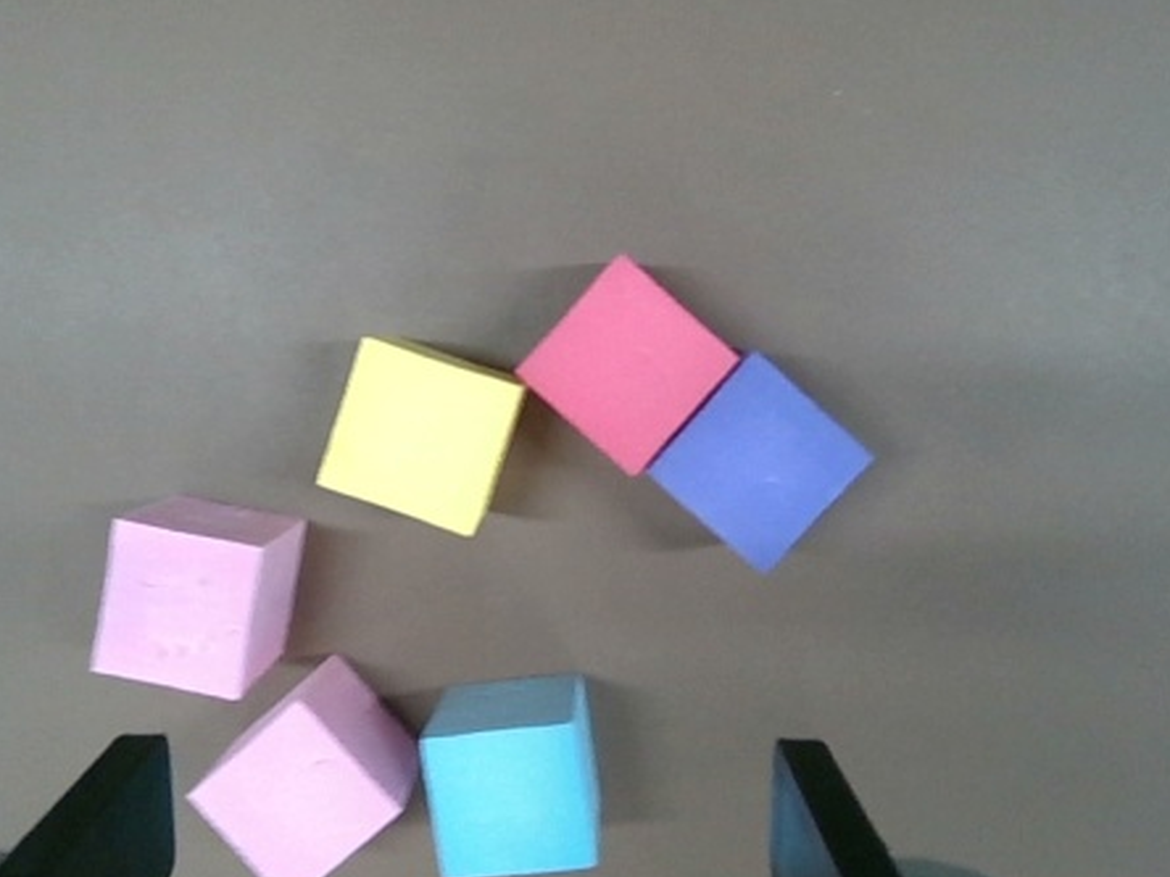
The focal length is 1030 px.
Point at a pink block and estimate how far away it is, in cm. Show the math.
Pixel: (320, 775)
Opposite edges: (235, 849), (390, 714)
Size in the image = √((390 − 235)² + (849 − 714)²) = 206 px
Actual size ≈ 8.1 cm
Distance from the camera = focal length × actual size ÷ size in the image = 1030 × 8.1 ÷ 206 = 40.5 cm
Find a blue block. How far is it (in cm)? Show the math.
Pixel: (507, 744)
Opposite edges: (498, 680), (522, 874)
Size in the image = √((522 − 498)² + (874 − 680)²) = 195 px
Actual size ≈ 7.9 cm
Distance from the camera = focal length × actual size ÷ size in the image = 1030 × 7.9 ÷ 195 = 41.7 cm
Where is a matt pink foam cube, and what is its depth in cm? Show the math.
Pixel: (628, 362)
Opposite edges: (567, 311), (688, 417)
Size in the image = √((688 − 567)² + (417 − 311)²) = 161 px
Actual size ≈ 6.0 cm
Distance from the camera = focal length × actual size ÷ size in the image = 1030 × 6.0 ÷ 161 = 38.4 cm
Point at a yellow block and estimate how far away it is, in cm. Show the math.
Pixel: (425, 425)
Opposite edges: (341, 406), (501, 459)
Size in the image = √((501 − 341)² + (459 − 406)²) = 169 px
Actual size ≈ 6.4 cm
Distance from the camera = focal length × actual size ÷ size in the image = 1030 × 6.4 ÷ 169 = 39.0 cm
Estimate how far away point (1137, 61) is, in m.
0.418
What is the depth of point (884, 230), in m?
0.430
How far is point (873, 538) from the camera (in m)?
0.440
